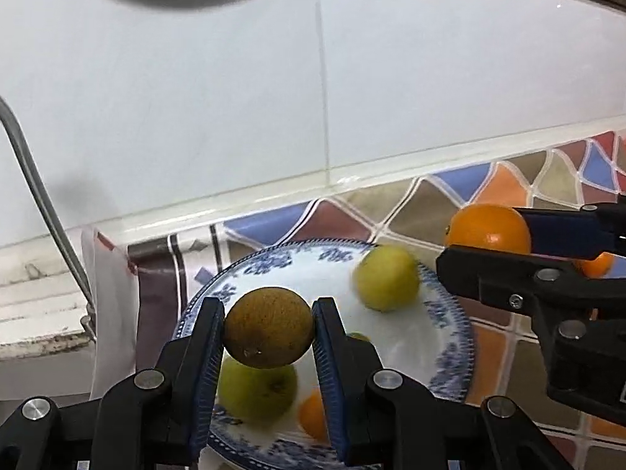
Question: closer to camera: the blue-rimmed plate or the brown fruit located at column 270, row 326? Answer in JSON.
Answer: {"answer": "brown fruit"}

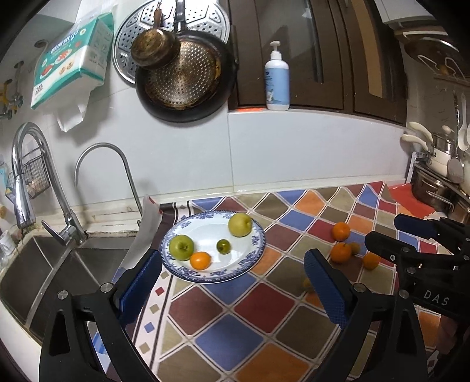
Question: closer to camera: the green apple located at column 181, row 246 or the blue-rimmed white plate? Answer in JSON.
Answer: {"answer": "green apple"}

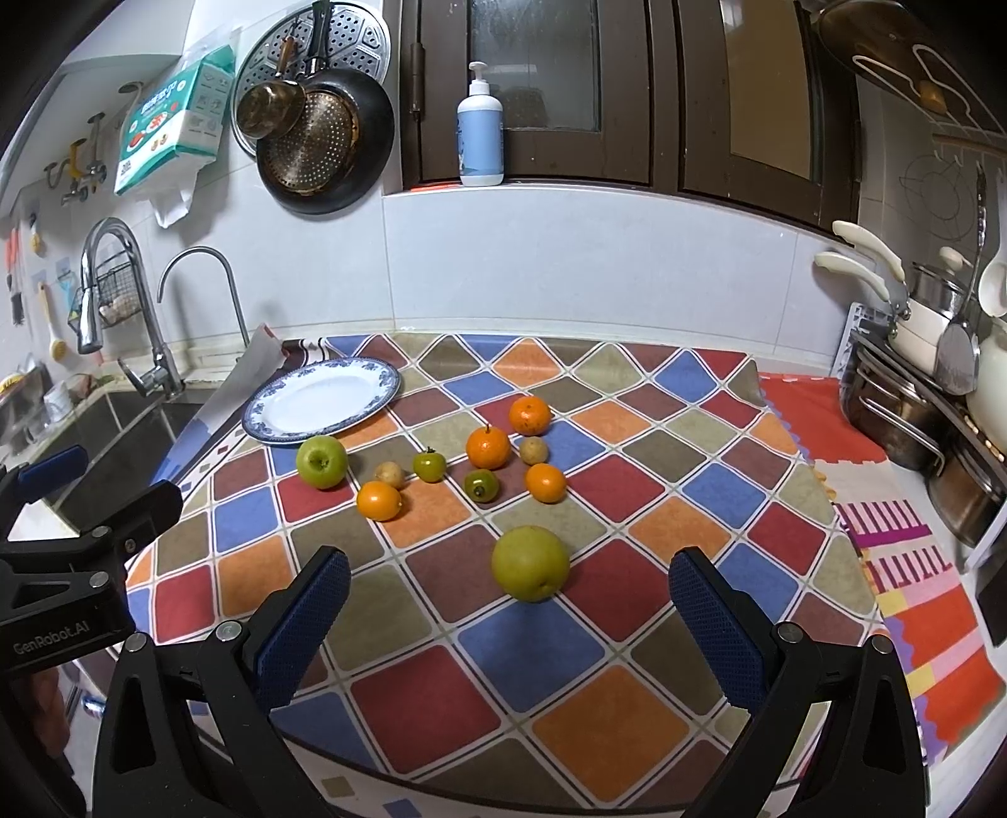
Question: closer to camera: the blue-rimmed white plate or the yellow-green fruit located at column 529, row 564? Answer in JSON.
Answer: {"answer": "yellow-green fruit"}

